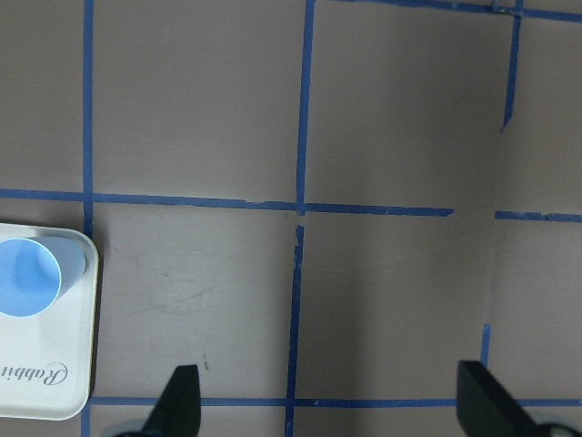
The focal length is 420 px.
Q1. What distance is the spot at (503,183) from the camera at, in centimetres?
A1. About 51.0 cm.

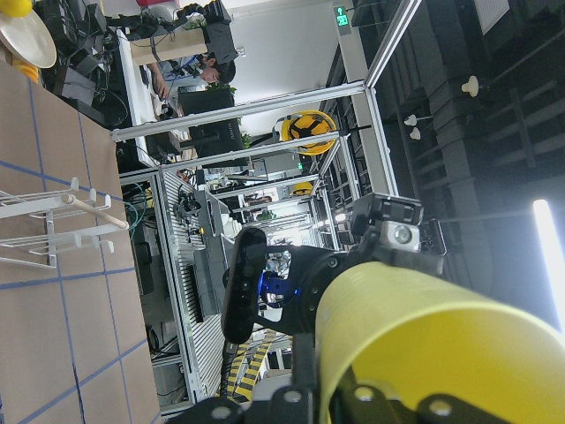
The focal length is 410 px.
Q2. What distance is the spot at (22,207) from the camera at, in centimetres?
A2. About 68.4 cm.

